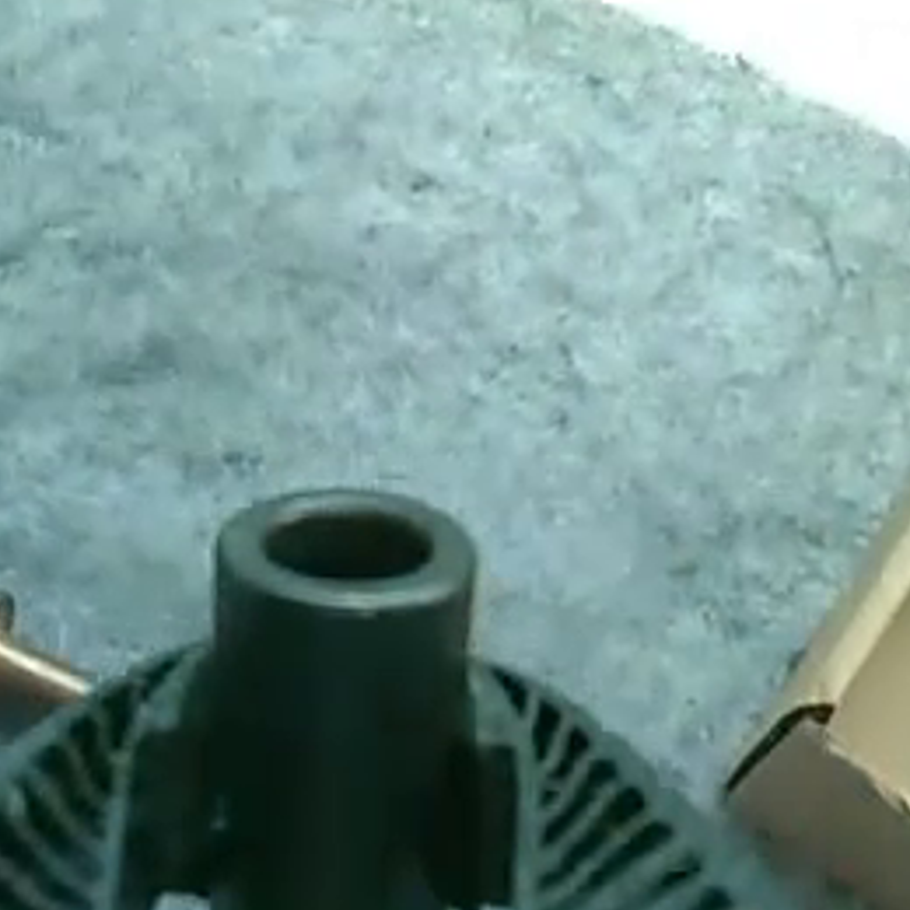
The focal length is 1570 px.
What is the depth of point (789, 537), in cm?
27.0
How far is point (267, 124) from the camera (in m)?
0.301
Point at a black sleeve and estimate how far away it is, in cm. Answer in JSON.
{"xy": [344, 729], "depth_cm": 10.2}
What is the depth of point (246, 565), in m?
0.103
